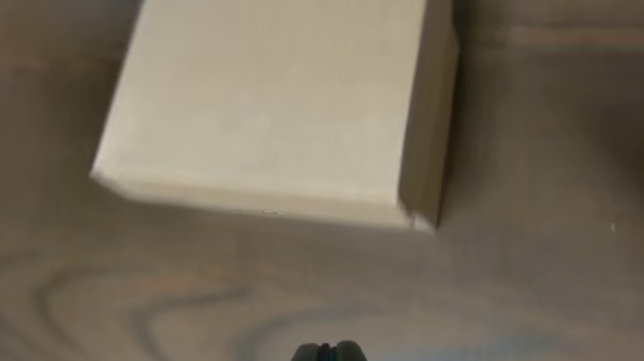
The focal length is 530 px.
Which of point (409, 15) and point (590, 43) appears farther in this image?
point (590, 43)

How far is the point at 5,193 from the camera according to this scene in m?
0.51

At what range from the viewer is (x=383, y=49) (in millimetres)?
276

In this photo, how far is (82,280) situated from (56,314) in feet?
0.12

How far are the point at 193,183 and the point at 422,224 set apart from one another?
0.450 feet

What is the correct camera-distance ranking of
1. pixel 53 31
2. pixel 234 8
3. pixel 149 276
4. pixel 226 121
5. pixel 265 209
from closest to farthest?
pixel 226 121 → pixel 234 8 → pixel 265 209 → pixel 149 276 → pixel 53 31

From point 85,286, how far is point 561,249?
0.36 metres

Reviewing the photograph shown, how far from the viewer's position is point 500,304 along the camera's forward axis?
1.019 feet

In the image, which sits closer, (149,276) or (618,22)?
(618,22)

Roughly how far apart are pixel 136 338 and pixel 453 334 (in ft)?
0.78

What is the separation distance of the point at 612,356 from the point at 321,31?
23.8 centimetres

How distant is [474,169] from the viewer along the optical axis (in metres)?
0.34

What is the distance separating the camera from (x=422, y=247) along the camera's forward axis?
1.113 feet

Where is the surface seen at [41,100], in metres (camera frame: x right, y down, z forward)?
(-0.277, -0.079, 0.528)

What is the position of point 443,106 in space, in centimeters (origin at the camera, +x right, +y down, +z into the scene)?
(7.6, -4.6, 33.0)

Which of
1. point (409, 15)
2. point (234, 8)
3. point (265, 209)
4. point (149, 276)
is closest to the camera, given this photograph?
point (409, 15)

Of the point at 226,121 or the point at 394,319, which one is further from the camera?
the point at 394,319

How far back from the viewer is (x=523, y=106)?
0.34 m

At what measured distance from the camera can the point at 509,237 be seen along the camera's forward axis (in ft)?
1.05

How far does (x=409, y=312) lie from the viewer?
33.0 centimetres

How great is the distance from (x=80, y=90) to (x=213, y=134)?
0.908 feet

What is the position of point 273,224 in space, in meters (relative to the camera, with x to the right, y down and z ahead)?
(-0.035, 0.032, 0.385)

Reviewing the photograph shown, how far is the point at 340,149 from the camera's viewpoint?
268 millimetres
